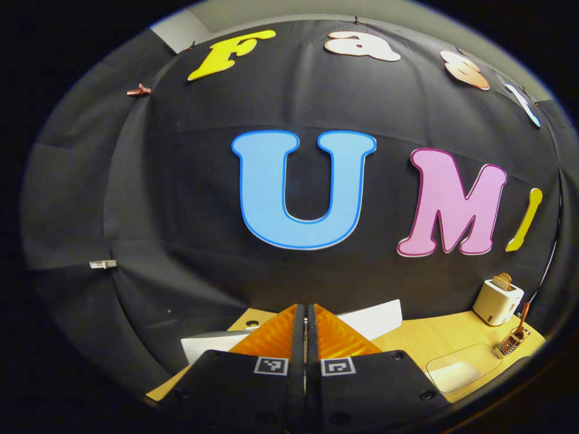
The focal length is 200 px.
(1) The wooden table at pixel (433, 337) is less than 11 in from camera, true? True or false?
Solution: false
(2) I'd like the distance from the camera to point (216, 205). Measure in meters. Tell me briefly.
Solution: From where the picture was taken, point (216, 205) is about 0.482 m away.
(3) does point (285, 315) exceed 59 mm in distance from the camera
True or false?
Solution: true
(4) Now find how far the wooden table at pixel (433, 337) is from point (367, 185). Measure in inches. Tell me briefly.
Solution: distance from point (367, 185) to the wooden table at pixel (433, 337) is roughly 24.9 in
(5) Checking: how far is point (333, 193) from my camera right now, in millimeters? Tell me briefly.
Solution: The estimated depth of point (333, 193) from the camera is 427 mm.
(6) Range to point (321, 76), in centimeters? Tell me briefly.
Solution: From the viewpoint of this photo, point (321, 76) is 37.7 cm away.
